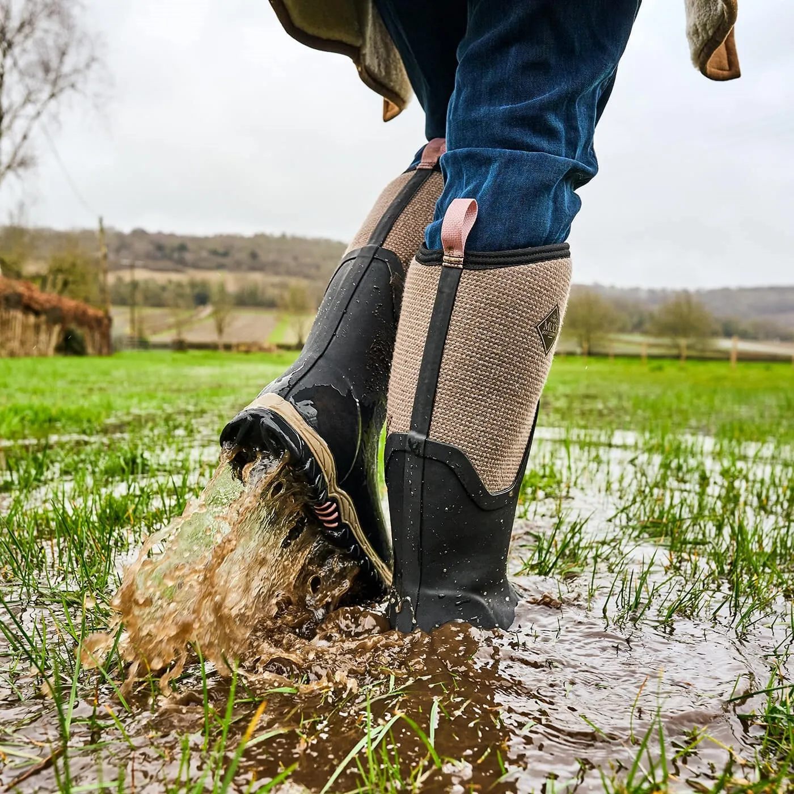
Operator: open gripper how much for the pink pull strap at (457, 229)?
(1) 13 mm (2) 24 mm
Robot: 2
Operator: What's the physical length of the diamond shaped logo patch?
(1) 163 mm (2) 44 mm (3) 85 mm (4) 23 mm
Robot: 2
Operator: Longest visible extent of the pink pull strap at (457, 229)?
(1) 106 mm (2) 33 mm (3) 19 mm (4) 59 mm
Robot: 4
